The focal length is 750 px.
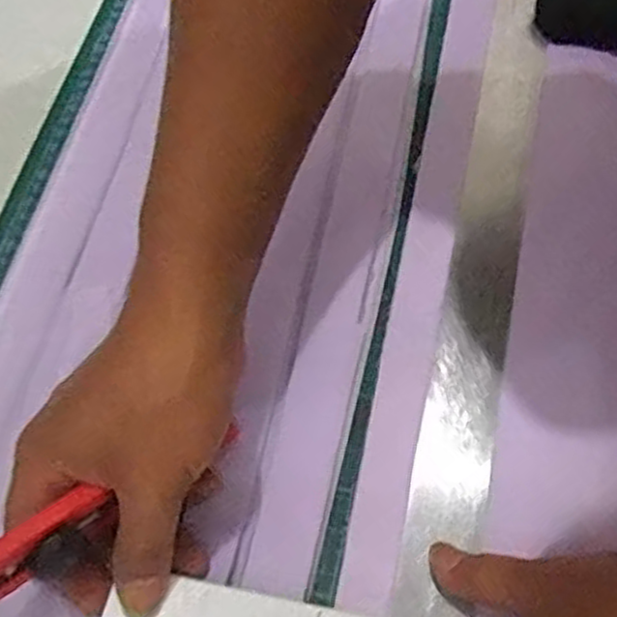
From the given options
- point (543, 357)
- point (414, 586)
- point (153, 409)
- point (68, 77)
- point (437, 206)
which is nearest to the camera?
point (153, 409)

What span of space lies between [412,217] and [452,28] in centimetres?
15.1

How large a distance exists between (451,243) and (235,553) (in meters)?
0.202

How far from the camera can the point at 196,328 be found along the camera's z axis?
0.292 m

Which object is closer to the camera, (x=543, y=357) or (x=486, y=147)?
(x=543, y=357)

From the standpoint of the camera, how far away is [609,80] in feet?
1.515

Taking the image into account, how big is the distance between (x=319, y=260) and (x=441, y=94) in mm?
144

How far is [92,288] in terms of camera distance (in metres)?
0.421

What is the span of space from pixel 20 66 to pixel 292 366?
28.6 centimetres

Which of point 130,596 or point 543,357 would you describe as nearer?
point 130,596

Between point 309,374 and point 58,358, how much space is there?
12.8cm

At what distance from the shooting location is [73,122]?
476mm

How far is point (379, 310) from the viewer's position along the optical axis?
405 millimetres

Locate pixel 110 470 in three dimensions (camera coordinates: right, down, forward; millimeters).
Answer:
(-73, 62, 295)

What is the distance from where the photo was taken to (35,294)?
1.393ft

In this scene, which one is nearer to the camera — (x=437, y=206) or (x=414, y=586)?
(x=414, y=586)

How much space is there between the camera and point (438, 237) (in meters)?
0.422

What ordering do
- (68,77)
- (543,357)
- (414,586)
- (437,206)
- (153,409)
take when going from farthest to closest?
(68,77) > (437,206) > (543,357) > (414,586) > (153,409)

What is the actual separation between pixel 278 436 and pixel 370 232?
126 millimetres

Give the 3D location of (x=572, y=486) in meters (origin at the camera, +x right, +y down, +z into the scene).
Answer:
(0.131, 0.088, 0.354)

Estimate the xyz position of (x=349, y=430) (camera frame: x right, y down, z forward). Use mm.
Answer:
(22, 62, 378)

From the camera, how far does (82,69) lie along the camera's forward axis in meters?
0.500

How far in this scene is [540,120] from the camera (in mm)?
455
